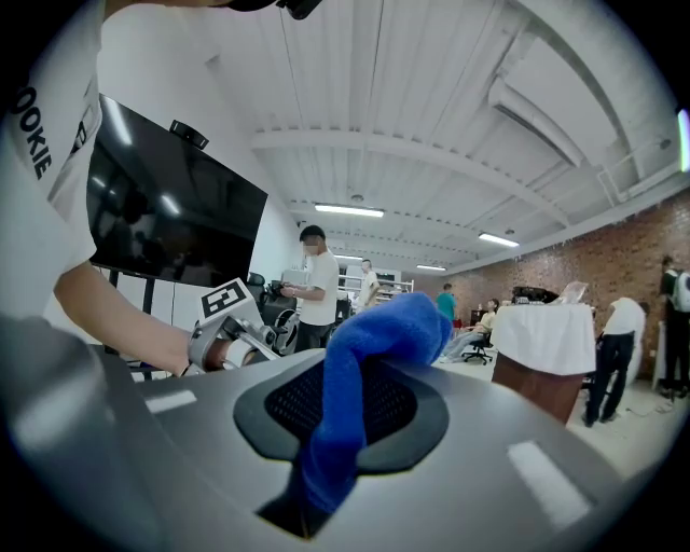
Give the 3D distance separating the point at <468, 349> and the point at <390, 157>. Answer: 3.937 m
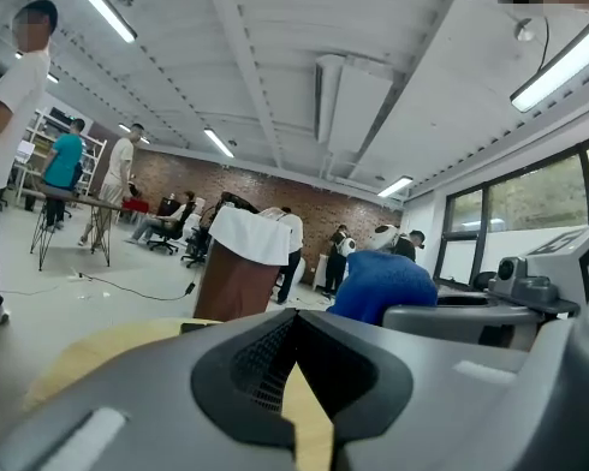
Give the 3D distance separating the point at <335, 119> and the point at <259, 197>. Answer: 2.947 m
